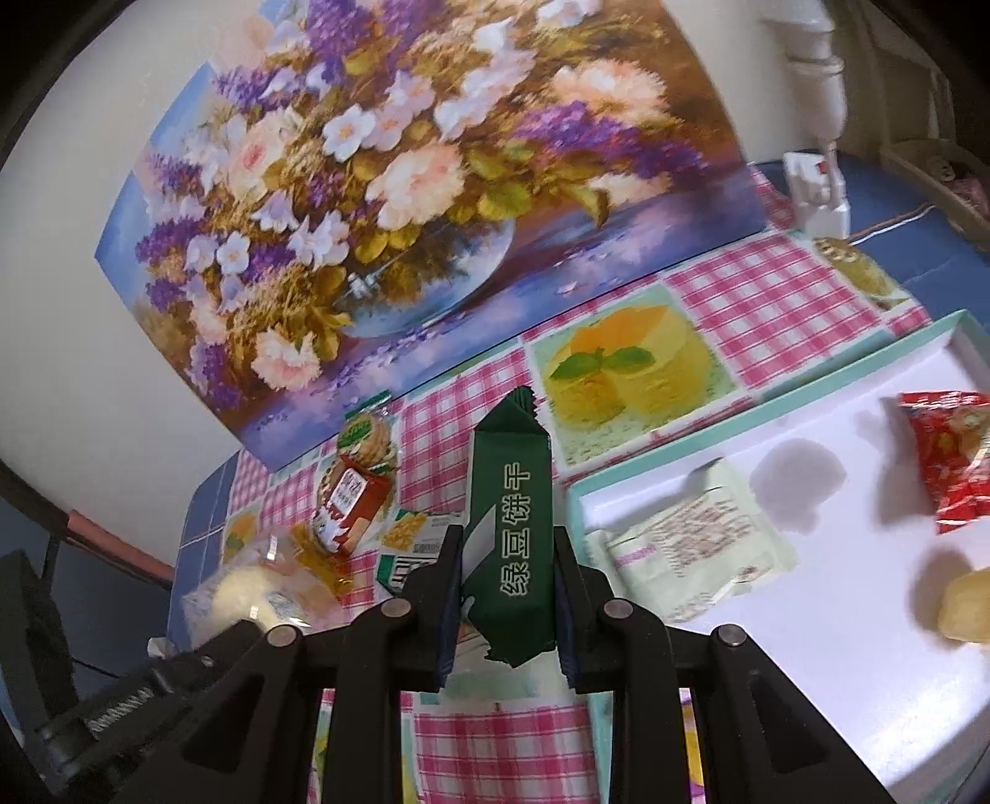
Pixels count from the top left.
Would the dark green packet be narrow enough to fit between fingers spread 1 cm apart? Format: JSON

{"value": false}

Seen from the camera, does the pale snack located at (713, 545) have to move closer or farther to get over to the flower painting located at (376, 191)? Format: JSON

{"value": "farther"}

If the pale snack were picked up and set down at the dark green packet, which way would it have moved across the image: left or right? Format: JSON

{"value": "left"}

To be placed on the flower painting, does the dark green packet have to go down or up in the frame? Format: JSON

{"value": "up"}

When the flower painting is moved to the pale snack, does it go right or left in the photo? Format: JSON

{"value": "right"}

